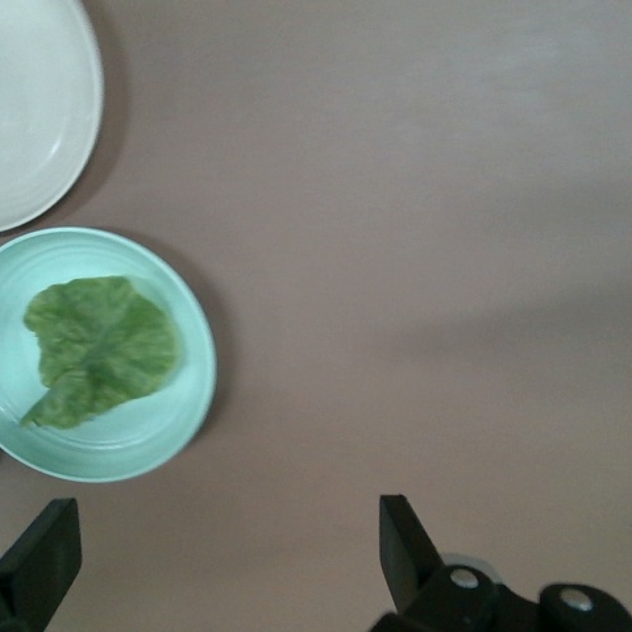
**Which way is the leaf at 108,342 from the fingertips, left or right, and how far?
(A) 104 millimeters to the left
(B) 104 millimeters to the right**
(A) 104 millimeters to the left

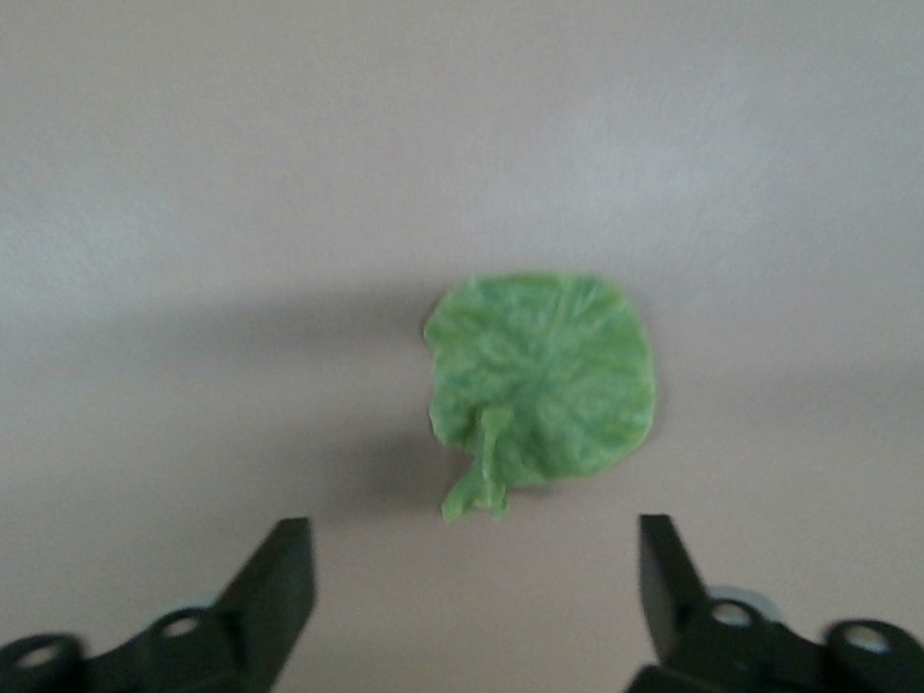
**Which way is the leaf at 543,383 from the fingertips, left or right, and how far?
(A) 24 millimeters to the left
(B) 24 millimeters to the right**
(B) 24 millimeters to the right

